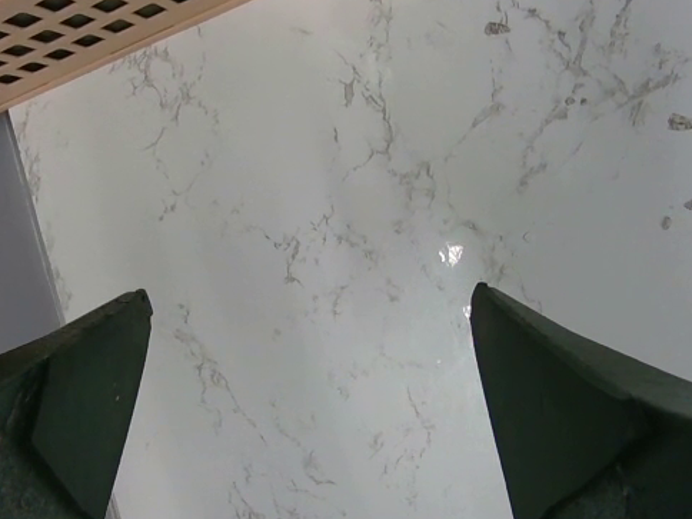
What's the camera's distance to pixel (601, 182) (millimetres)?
244 millimetres.
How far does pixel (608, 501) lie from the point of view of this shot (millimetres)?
84 millimetres.
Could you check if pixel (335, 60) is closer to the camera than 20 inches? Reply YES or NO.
YES.
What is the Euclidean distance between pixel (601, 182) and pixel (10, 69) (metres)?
0.304 metres.
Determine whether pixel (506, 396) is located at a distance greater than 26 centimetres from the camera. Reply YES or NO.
NO.
